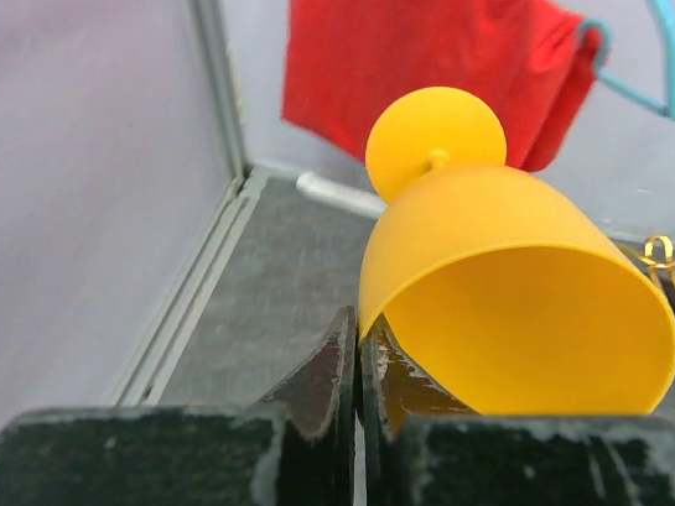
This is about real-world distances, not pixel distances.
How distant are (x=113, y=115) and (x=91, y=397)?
0.311m

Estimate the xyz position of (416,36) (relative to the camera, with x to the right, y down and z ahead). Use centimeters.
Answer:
(6.3, -17.2, 37.9)

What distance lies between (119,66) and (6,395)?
0.328m

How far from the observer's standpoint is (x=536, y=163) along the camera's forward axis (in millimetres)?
381

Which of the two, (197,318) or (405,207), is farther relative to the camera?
(197,318)

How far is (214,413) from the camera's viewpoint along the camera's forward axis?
36mm

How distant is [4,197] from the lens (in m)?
0.400

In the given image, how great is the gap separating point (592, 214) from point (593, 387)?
0.621 meters

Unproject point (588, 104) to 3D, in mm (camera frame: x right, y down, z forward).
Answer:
(302, -179, 561)

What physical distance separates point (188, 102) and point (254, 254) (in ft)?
0.712

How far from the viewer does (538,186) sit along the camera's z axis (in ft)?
0.451

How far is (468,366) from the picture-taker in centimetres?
17.3

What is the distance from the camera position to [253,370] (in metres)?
0.571

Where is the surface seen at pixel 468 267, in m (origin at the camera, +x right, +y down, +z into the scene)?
(0.053, 0.006, 0.191)

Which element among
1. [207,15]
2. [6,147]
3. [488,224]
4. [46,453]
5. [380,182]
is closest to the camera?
[46,453]

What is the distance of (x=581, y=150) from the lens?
609 mm

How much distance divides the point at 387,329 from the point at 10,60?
405 millimetres

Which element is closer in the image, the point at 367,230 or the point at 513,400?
the point at 513,400

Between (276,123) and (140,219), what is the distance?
268 mm

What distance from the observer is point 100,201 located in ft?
1.682

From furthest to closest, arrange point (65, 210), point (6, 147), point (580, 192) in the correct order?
1. point (580, 192)
2. point (65, 210)
3. point (6, 147)

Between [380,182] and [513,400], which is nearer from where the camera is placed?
[513,400]

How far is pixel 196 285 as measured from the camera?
652 mm
